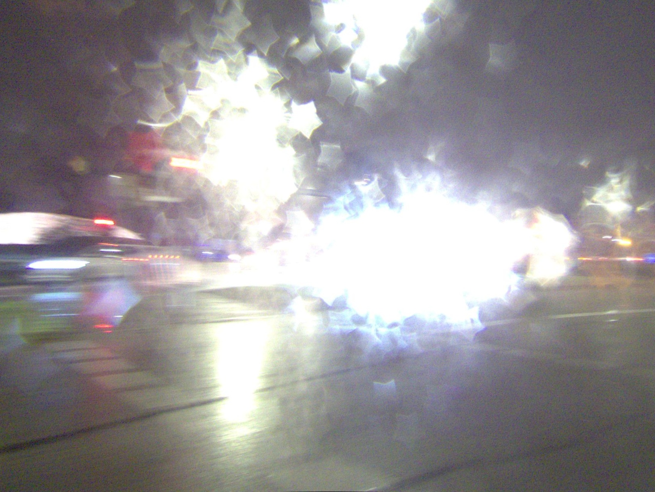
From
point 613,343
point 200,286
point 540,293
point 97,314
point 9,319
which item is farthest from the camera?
point 200,286

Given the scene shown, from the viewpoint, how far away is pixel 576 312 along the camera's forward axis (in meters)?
8.55

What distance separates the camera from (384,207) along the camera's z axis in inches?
3033

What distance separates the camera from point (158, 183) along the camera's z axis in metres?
7.84

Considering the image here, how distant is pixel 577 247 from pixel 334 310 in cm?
6892

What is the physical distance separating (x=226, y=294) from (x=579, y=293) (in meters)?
10.4

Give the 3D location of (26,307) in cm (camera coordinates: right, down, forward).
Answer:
(-611, 121, 827)

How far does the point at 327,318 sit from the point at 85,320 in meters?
4.41

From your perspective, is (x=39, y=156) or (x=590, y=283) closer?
(x=590, y=283)

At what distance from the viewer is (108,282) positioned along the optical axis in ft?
50.2

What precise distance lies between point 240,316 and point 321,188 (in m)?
5.91

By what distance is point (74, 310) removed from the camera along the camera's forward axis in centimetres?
842

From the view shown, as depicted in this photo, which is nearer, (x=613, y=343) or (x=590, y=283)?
(x=613, y=343)

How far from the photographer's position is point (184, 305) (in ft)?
30.3

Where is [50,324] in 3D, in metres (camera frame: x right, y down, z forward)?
(-4.56, 1.23, 6.71)

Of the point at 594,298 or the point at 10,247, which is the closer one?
the point at 594,298

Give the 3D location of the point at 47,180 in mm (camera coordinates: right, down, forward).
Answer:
(-44712, -10005, 65180)

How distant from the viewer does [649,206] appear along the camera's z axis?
2385cm

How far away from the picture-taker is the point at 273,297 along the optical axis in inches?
398

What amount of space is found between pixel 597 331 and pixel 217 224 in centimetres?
6587

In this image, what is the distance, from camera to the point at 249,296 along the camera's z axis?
414 inches

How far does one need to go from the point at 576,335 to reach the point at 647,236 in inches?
922

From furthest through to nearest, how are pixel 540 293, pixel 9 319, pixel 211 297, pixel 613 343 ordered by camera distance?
pixel 540 293 → pixel 211 297 → pixel 9 319 → pixel 613 343
